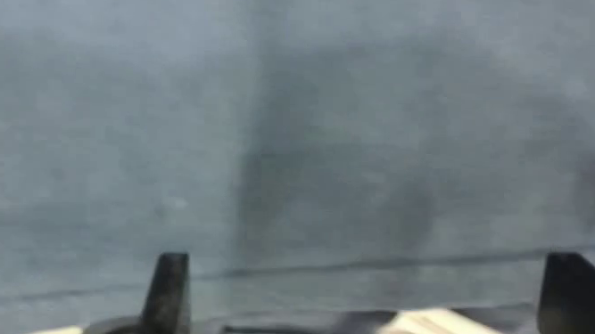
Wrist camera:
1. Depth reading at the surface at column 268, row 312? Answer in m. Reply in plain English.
About 0.208 meters.
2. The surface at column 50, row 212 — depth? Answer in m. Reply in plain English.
About 0.199 meters from the camera.
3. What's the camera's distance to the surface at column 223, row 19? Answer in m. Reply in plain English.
0.173 meters.
